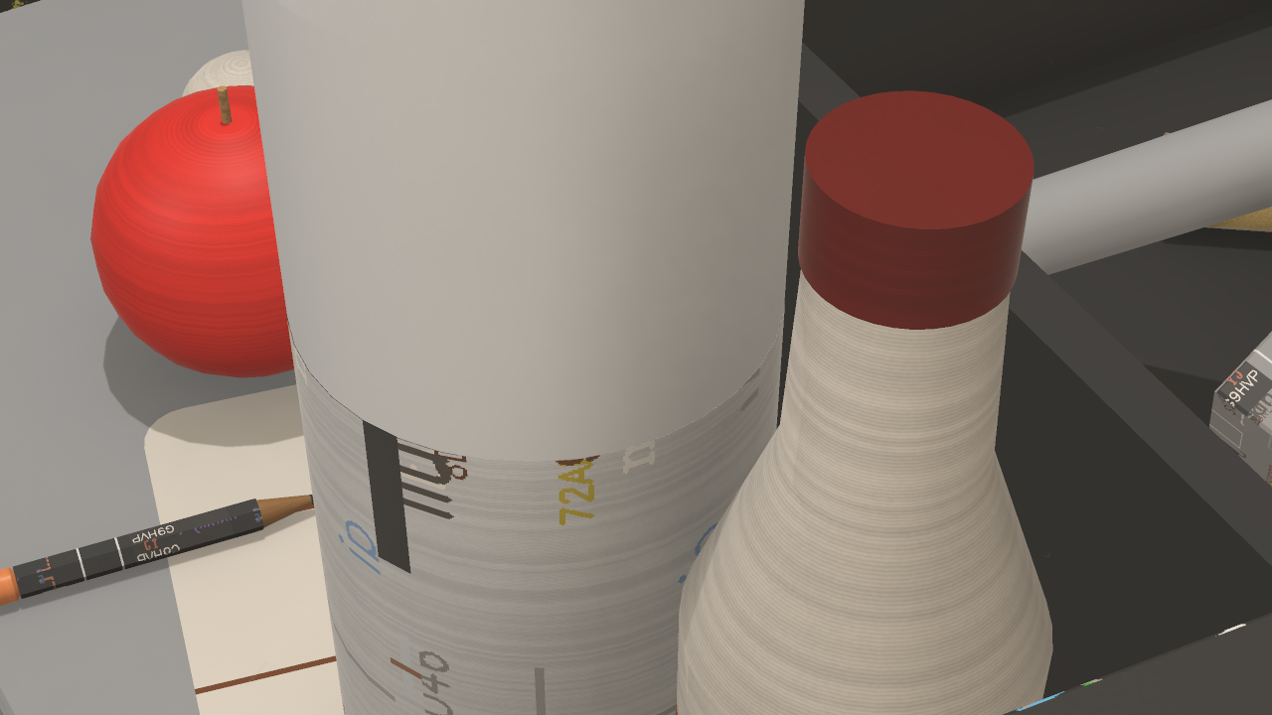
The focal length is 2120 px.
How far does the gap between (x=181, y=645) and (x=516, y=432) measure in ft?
0.676

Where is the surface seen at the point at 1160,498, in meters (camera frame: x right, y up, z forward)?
(0.099, -0.026, 0.400)

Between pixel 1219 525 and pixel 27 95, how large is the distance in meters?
0.439

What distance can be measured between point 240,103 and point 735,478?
23.6cm

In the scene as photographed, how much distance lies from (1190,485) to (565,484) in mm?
121

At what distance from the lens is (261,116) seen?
332 millimetres

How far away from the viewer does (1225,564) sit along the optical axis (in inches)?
15.26

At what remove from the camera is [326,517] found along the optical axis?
387mm

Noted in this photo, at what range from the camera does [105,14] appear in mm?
717

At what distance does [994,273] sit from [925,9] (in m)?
0.372

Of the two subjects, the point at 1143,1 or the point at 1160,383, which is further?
the point at 1143,1

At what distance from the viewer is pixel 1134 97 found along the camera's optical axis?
0.679 m

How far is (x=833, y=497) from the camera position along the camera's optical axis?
0.997 feet

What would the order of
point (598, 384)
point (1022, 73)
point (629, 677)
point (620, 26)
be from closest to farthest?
1. point (620, 26)
2. point (598, 384)
3. point (629, 677)
4. point (1022, 73)

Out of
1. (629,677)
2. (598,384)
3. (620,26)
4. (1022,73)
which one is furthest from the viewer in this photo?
(1022,73)

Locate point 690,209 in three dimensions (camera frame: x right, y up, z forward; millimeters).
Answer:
(8, 22, 319)

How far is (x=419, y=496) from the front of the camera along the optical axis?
355 millimetres

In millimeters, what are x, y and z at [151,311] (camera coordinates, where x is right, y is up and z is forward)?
(-125, 12, 546)

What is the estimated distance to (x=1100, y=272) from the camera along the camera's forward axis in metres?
0.615

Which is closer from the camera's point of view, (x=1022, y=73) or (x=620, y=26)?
(x=620, y=26)

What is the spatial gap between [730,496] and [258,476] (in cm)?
21.8

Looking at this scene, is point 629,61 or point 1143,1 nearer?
point 629,61

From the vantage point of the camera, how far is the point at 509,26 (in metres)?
0.290
